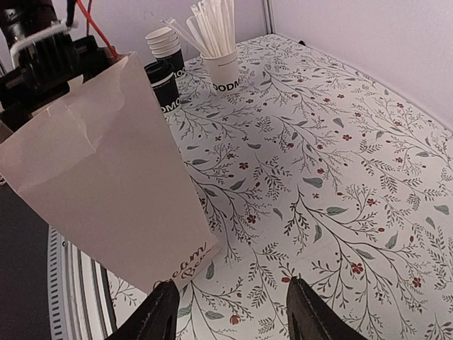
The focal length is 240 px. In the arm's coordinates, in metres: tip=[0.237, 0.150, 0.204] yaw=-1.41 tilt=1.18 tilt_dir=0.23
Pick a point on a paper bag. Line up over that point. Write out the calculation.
Paper bag: at (95, 163)
Spot straight below the gripper: (260, 325)
Gap right in the picture ≈ -0.081 m
Gap up in the picture ≈ 0.071 m
Picture right, in the arm's axes = (cos(yaw), sin(yaw)) = (cos(-1.41), sin(-1.41)) = (0.160, -0.987)
Picture up, in the arm's axes = (-sin(yaw), cos(yaw)) = (0.987, 0.160)
Move = gap right × picture right + gap up × picture up = -0.081 × (0.160, -0.987) + 0.071 × (0.987, 0.160) = (0.057, 0.091) m
New position = tip + move = (0.237, 0.150) + (0.057, 0.091) = (0.294, 0.241) m
Length of the move = √(0.057² + 0.091²) = 0.107 m
Lined up before the move (within 0.02 m)? 0.107 ≥ 0.02, so no
